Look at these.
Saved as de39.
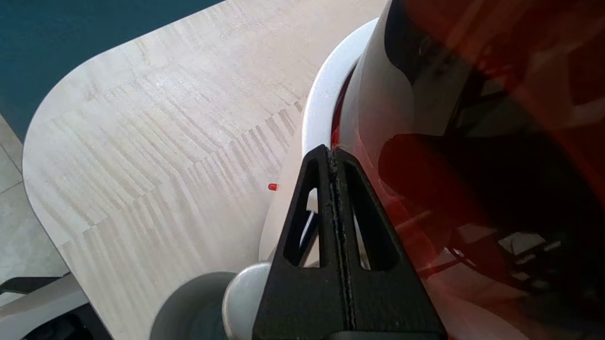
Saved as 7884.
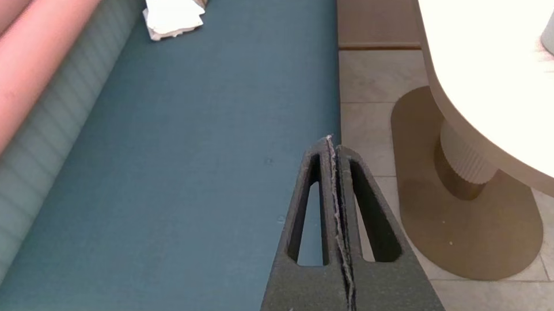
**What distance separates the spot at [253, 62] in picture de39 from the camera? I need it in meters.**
Somewhere near 0.463 m.

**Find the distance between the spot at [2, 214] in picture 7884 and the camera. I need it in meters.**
Around 0.623 m.

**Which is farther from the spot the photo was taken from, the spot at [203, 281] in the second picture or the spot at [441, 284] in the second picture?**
The spot at [441, 284] in the second picture is further.

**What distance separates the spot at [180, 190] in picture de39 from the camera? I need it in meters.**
About 0.373 m.

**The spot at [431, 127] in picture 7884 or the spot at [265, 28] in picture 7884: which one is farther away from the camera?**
The spot at [431, 127] in picture 7884 is further away.

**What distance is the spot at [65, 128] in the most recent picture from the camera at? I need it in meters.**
Maybe 0.771 m.

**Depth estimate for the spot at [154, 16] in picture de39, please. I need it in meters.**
It's roughly 0.862 m from the lens.

